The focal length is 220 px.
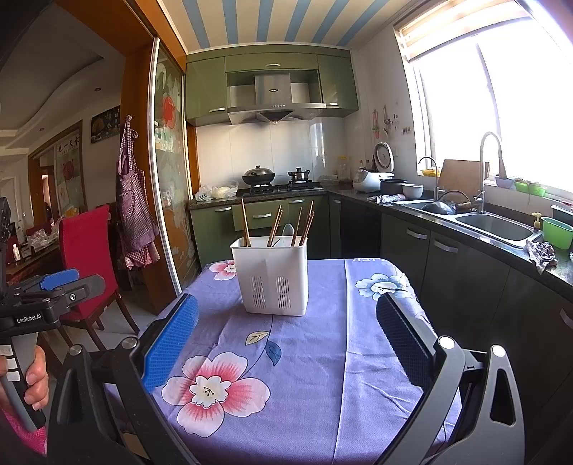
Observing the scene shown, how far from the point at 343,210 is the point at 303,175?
68.7 cm

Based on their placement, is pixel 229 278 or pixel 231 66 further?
pixel 231 66

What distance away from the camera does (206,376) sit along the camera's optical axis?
0.943 feet

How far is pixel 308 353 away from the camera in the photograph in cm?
33.2

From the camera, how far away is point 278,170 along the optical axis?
7.820ft

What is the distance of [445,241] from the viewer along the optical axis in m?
0.67

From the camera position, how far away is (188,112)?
67.88 inches

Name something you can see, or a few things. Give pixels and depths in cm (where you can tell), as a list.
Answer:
- checked apron (134, 211): 116.0 cm
- red chair (87, 258)

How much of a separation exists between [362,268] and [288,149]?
2042mm

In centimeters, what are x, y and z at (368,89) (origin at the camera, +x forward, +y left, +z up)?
(175.9, -84.7, 148.0)

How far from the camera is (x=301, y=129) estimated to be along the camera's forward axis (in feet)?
7.56

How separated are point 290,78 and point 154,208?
6.292 feet

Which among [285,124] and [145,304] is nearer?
[145,304]

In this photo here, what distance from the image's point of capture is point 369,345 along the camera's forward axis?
0.33 meters

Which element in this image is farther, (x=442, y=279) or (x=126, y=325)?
(x=126, y=325)

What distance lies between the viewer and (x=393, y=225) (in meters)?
1.03

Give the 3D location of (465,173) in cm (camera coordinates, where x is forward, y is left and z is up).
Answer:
(95.2, -108.3, 37.4)

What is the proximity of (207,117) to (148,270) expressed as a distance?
149.0 centimetres
